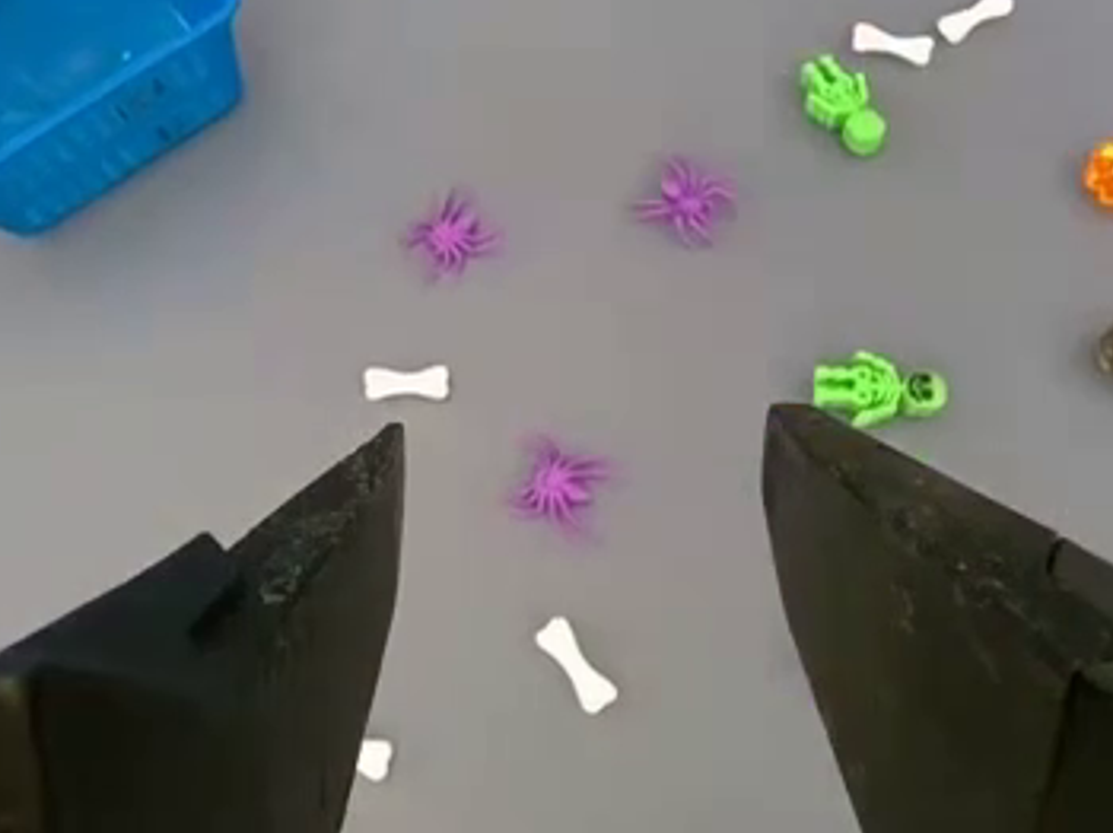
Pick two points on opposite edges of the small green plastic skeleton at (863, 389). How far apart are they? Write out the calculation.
Actual size: about 3.5 cm
Opposite edges: (815, 389), (946, 389)
Apparent size = 946 - 815 = 131 px
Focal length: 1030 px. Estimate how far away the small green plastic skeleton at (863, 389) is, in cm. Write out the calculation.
Distance = focal length * actual size / apparent size = 1030 * 3.5 / 131 = 27.5 cm
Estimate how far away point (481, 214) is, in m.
0.331
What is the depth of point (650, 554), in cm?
28.3
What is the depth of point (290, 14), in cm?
37.2
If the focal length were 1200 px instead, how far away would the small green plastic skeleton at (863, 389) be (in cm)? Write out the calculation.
Distance = focal length * actual size / apparent size = 1200 * 3.5 / 131 = 32.1 cm
